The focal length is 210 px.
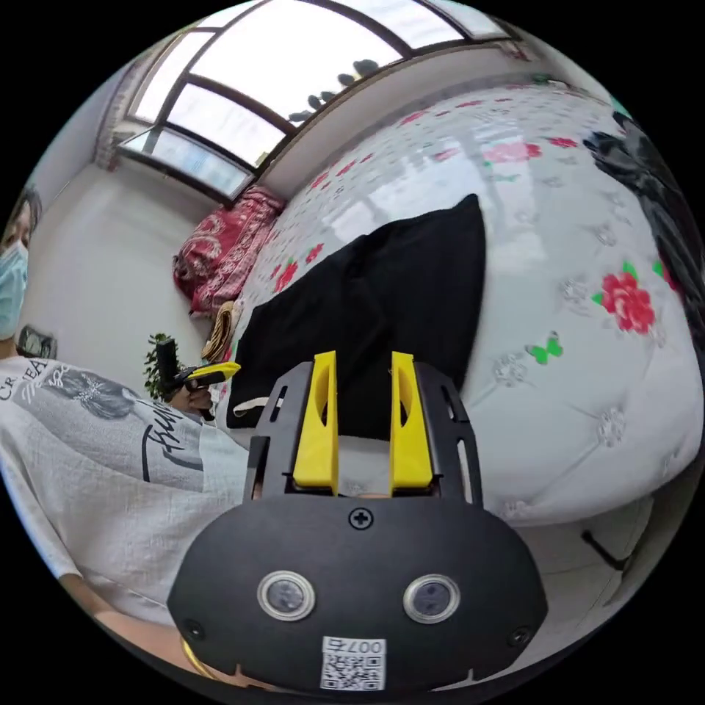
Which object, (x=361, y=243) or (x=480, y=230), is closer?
(x=480, y=230)

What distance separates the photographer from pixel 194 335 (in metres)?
1.214

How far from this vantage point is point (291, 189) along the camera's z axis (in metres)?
1.224

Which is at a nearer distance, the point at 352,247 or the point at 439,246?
the point at 439,246

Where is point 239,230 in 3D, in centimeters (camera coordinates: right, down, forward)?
(-73.8, -86.0, 108.0)

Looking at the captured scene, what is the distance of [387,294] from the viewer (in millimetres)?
249

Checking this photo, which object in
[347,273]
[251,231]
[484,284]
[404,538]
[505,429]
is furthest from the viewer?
[251,231]

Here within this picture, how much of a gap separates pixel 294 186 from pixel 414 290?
1658 mm

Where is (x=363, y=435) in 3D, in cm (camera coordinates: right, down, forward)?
(1.4, 8.3, 22.1)

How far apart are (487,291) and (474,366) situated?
8.3 cm

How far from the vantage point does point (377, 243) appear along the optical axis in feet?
0.974

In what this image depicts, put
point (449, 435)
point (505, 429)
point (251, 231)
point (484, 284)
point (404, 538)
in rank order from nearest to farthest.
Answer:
1. point (404, 538)
2. point (449, 435)
3. point (505, 429)
4. point (484, 284)
5. point (251, 231)

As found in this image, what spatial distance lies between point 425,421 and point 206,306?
133.9cm

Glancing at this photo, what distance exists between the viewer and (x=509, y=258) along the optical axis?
0.169 meters

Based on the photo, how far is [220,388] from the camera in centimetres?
64.1

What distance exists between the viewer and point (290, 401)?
0.286 feet

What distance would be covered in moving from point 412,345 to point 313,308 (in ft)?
0.630

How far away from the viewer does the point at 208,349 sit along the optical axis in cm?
76.9

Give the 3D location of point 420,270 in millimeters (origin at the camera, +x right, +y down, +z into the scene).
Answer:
(85, -110, 229)

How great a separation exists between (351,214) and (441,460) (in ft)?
1.755

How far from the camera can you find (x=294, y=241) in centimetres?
65.3

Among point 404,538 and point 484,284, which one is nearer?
point 404,538

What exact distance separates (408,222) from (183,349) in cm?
153.7
